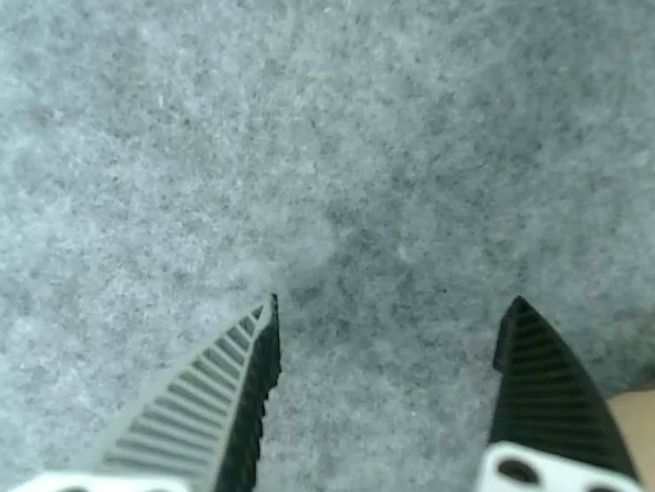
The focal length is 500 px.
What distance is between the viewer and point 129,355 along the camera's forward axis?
16.8cm

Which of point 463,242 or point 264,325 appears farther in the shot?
point 463,242

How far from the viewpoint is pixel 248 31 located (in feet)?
0.50

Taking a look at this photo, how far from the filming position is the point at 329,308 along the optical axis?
16.8 centimetres

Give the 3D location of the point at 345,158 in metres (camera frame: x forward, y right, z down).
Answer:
(0.163, 0.006, -0.028)

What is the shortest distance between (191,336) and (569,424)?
0.12 metres

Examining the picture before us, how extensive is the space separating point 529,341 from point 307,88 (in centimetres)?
9.8

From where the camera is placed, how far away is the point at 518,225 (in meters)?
0.16

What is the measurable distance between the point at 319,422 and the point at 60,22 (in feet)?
0.49

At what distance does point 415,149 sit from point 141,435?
0.370 ft

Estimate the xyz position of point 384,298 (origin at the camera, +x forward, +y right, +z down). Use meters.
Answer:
(0.171, 0.019, 0.018)

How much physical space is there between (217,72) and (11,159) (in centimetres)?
7.1

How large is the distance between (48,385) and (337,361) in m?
0.10

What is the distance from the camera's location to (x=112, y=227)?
0.17 m

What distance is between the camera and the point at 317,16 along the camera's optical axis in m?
0.15

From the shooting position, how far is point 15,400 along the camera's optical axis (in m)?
0.17

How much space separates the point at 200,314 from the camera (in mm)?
167

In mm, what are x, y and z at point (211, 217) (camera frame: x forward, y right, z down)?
(166, -38, -9)

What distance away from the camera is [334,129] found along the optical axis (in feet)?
0.53
